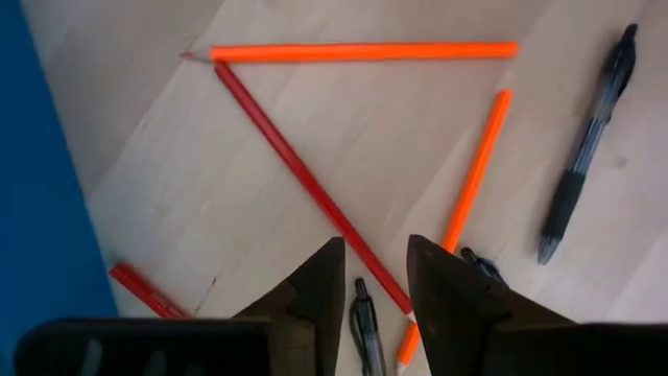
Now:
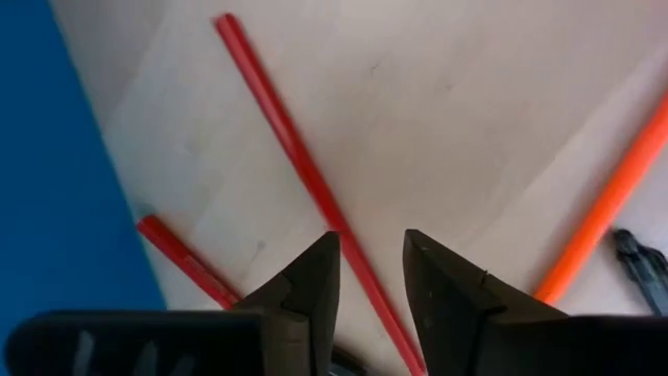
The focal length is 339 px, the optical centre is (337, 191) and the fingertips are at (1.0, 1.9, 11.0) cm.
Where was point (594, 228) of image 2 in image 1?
[448, 247]
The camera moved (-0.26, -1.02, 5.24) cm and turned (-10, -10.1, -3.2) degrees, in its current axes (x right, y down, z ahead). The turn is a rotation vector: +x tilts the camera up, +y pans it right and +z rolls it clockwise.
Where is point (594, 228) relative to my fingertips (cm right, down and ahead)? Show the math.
Match in image 1: (448, 247)
Lens distortion: small
Without the rotation = (448, 247) rotated by (10, 10.1, 3.2) degrees = (515, 197)
Parallax in x = 515 − 594 = -79 px
Pixels from centre = 515 − 337 = 178 px
Depth = (focal length × move right − pixels from centre × move ahead) / parallax = (339 × (-0.26) − 178 × 5.24) / (-79) = (-88.14 − 932.72) / (-79) = -1020.86 / (-79) = 12.9 cm
Right of the camera = (x − centre x) × depth / focal length = (594 − 337) × 12.9 / 339 = 9.8 cm
Down from the camera = (y − centre y) × depth / focal length = (228 − 191) × 12.9 / 339 = 1.4 cm
From the fingertips = (right, down, depth) − fingertips = (9.8, 1.4, 12.9) − (1.0, 1.9, 11.0) = (8.8, -0.5, 1.9) cm
Between the fingers? no
